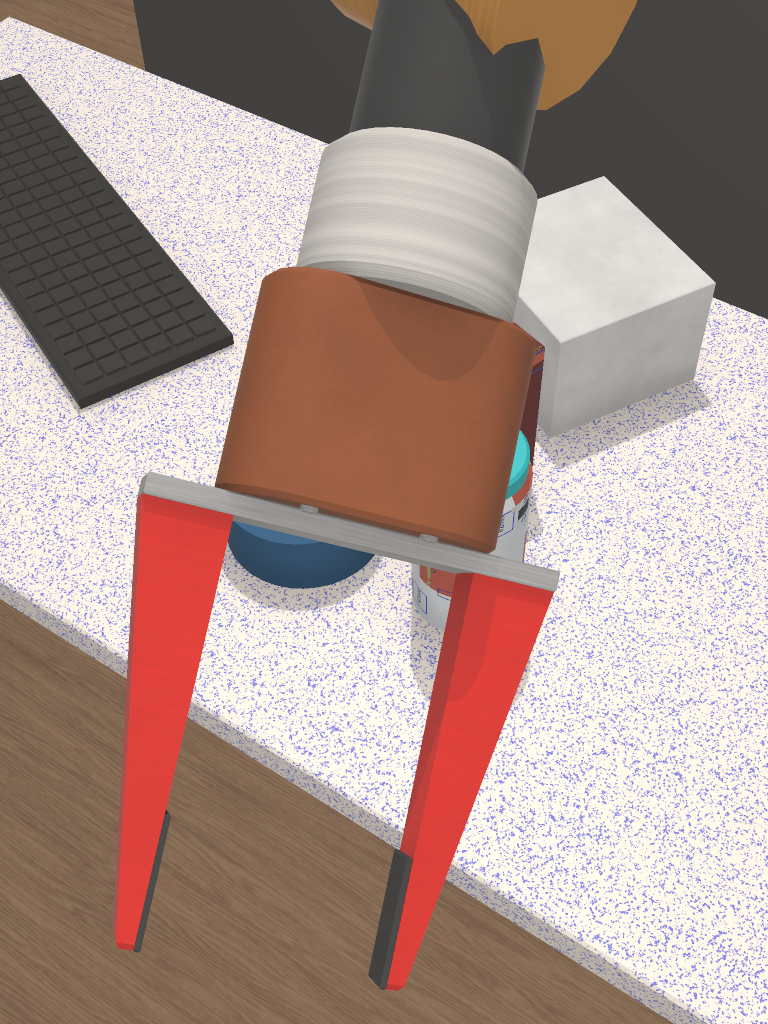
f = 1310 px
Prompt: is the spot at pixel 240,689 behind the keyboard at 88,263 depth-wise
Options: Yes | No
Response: No

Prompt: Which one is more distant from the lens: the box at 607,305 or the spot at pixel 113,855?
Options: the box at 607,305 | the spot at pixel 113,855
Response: the spot at pixel 113,855

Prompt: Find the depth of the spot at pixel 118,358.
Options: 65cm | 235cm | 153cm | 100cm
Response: 100cm

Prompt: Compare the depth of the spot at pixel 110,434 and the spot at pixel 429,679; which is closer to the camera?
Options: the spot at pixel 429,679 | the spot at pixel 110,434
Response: the spot at pixel 429,679

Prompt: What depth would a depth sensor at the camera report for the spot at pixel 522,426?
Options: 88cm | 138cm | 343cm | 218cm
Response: 88cm

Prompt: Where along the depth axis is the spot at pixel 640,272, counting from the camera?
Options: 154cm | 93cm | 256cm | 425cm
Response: 93cm

